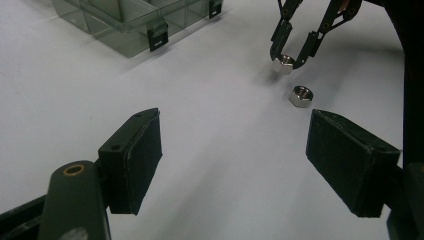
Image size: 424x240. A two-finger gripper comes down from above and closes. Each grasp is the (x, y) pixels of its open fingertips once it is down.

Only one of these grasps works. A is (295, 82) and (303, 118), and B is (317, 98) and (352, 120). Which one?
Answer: A

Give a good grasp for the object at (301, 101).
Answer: [[281, 89], [318, 110]]

